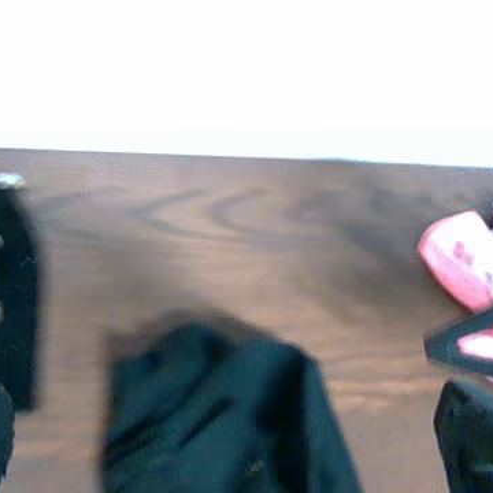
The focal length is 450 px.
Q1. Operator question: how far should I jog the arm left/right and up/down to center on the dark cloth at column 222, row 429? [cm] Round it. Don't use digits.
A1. Right: one centimetre and down: twenty-two centimetres

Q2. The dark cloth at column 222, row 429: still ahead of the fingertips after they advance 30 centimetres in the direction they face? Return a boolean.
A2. False

